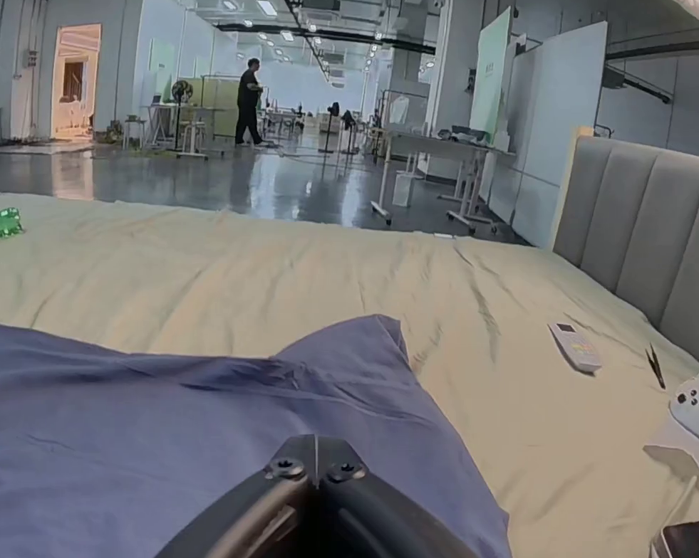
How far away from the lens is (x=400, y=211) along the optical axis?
11.973 feet

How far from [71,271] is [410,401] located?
1.822 ft

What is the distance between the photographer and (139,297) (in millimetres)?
523

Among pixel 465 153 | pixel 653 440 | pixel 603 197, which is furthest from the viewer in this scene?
pixel 465 153

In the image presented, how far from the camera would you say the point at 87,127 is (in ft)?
19.537

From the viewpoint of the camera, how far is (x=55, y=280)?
0.518 metres

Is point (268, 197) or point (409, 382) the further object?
point (268, 197)

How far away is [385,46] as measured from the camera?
6.354 metres

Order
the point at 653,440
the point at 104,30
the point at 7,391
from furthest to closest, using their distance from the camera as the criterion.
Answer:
the point at 104,30, the point at 653,440, the point at 7,391

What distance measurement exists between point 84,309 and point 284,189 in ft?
12.104

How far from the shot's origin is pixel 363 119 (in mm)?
6616

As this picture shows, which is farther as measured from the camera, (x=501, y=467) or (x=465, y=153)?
(x=465, y=153)

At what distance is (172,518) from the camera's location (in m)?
0.239

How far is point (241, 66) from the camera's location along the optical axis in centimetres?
640.3

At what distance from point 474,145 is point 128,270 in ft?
10.437

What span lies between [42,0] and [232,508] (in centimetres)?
875.2

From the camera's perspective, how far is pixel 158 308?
50.8cm

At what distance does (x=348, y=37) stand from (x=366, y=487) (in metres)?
7.530

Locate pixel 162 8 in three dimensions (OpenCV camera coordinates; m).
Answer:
(-3.251, -4.820, 5.595)

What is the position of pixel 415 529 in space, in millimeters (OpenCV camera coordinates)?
(13, 48, 68)

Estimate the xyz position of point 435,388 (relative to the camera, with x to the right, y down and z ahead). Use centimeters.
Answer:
(9.8, 12.4, 44.6)

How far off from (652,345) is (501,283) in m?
0.326

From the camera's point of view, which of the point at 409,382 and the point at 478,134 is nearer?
the point at 409,382
